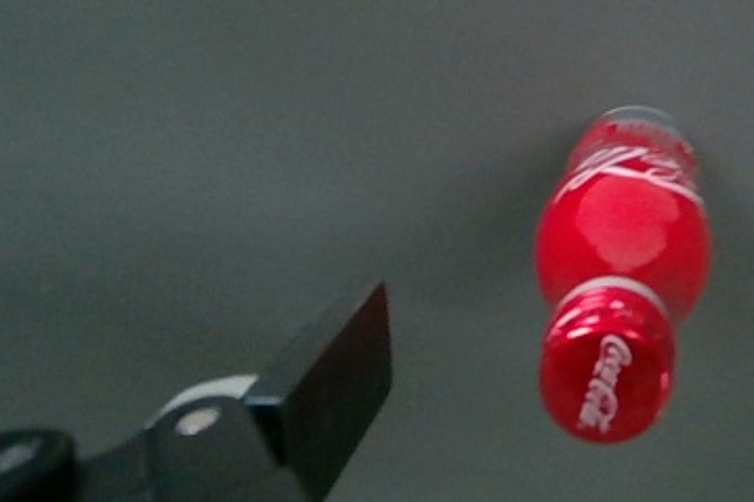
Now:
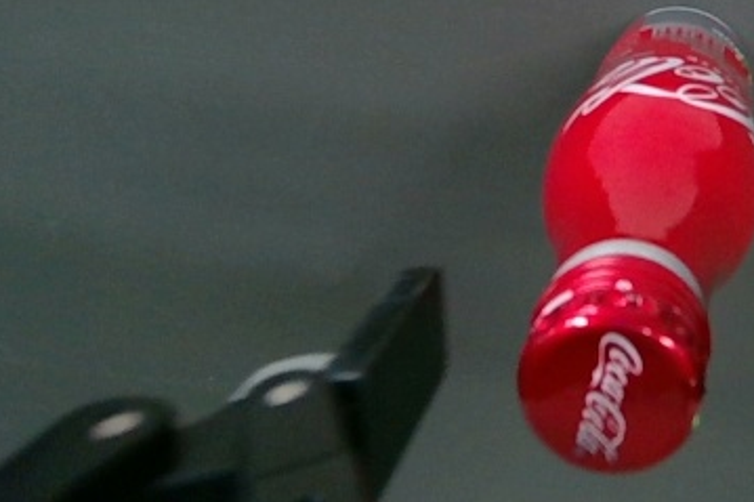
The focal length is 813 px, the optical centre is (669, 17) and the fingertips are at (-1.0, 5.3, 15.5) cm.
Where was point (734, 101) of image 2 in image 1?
[688, 183]
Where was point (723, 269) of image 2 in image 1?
[684, 306]
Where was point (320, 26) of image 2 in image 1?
[321, 111]
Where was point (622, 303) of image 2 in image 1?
[616, 316]
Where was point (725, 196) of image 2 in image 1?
[685, 251]
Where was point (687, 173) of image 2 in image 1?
[656, 232]
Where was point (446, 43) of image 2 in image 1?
[434, 130]
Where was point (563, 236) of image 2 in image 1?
[560, 281]
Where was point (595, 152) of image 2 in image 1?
[582, 217]
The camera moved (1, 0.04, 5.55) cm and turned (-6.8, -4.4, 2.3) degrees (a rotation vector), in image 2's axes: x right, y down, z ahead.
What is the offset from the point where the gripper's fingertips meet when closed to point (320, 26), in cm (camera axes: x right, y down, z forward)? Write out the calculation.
Same point in image 1: (321, 111)
Lens distortion: small
Corrected for the turn = (321, 111) rotated by (6.8, 4.4, -2.3) degrees = (397, 25)
Parallax in x = 397 - 320 = 77 px
Pixels from centre = 397 - 669 = -272 px
Depth = (focal length * move right - pixels from centre * move ahead) / parallax = (813 * 1 - (-272) * 5.55) / 77 = (813 - (-1509.6)) / 77 = 2322.6 / 77 = 30.2 cm
Right of the camera = (x - centre x) * depth / focal length = (320 - 669) * 30.2 / 813 = -13.0 cm
Down from the camera = (y - centre y) * depth / focal length = (26 - 17) * 30.2 / 813 = 0.3 cm
Offset = (right, down, depth) - fingertips = (-13.0, 0.3, 30.2) - (-1.0, 5.3, 15.5) = (-12.0, -5.0, 14.7) cm
Between the fingers? no
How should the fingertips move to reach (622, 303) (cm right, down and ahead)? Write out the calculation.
Same point in image 1: (616, 316)
Lens distortion: small
Corrected for the turn = (616, 316) rotated by (6.8, 4.4, -2.3) degrees = (689, 211)
Parallax in y = 211 - 303 = -92 px
Pixels from centre = 211 - 17 = 194 px
Depth = (focal length * move down - pixels from centre * move ahead) / parallax = (813 * 0.04 - 194 * 5.55) / (-92) = (32.52 - 1076.7) / (-92) = -1044.18 / (-92) = 11.3 cm
Right of the camera = (x - centre x) * depth / focal length = (622 - 669) * 11.3 / 813 = -0.7 cm
Down from the camera = (y - centre y) * depth / focal length = (303 - 17) * 11.3 / 813 = 4.0 cm
Offset = (right, down, depth) - fingertips = (-0.7, 4.0, 11.3) - (-1.0, 5.3, 15.5) = (0.3, -1.3, -4.2) cm
Between the fingers? maybe
